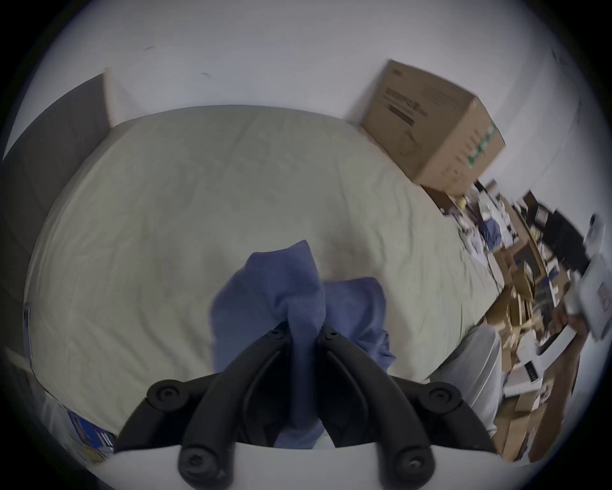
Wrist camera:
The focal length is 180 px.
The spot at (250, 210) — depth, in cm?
35cm
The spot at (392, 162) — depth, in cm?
72cm
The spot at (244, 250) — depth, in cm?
30cm
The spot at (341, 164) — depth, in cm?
55cm
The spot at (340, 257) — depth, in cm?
35cm
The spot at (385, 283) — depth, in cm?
34cm
